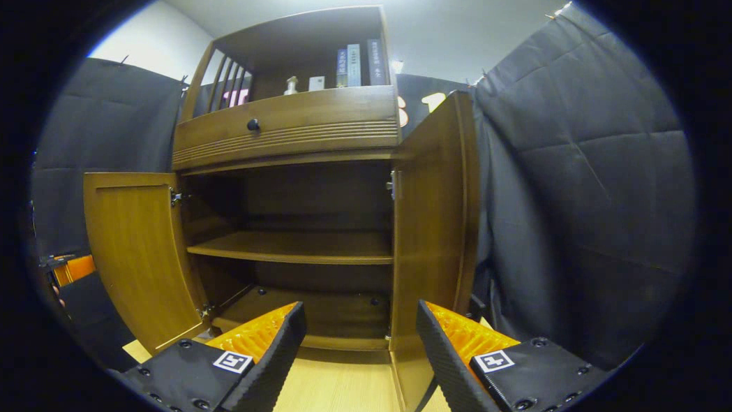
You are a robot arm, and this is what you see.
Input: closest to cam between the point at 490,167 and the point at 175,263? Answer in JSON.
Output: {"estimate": "point at 175,263"}
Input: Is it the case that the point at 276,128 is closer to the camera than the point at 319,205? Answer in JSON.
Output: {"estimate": true}
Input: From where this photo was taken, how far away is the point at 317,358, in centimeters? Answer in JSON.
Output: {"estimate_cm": 50.1}
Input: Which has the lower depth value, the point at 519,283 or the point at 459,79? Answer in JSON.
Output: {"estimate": "point at 519,283"}
